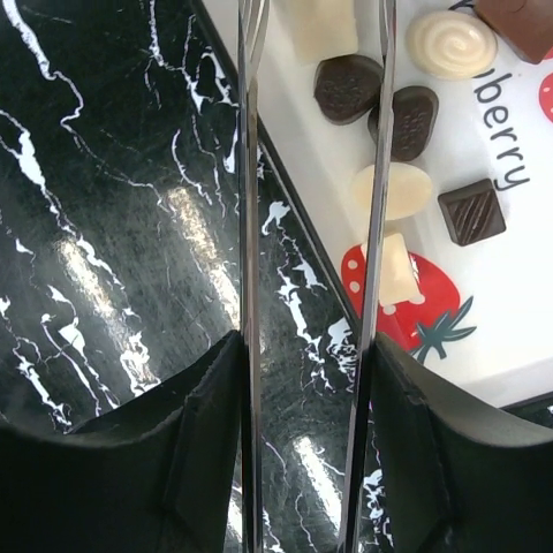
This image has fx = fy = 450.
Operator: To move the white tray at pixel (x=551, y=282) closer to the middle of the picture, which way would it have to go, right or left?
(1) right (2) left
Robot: 2
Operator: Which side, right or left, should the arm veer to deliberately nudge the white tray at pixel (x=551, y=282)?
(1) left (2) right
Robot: 2
